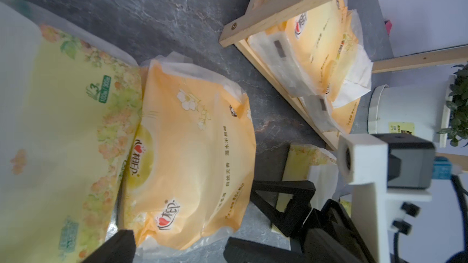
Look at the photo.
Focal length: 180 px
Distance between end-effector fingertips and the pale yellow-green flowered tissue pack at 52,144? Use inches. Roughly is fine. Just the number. 4
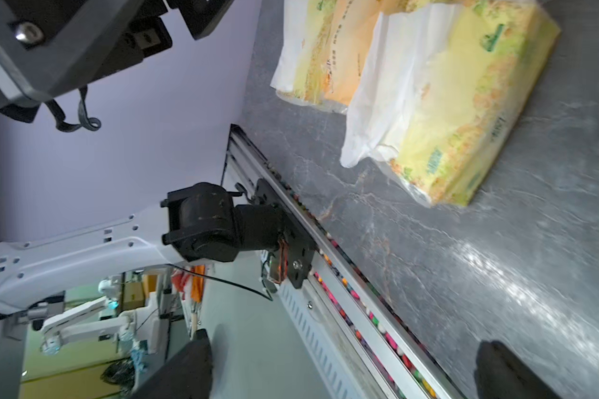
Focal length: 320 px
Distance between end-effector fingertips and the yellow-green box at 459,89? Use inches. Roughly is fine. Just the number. 6
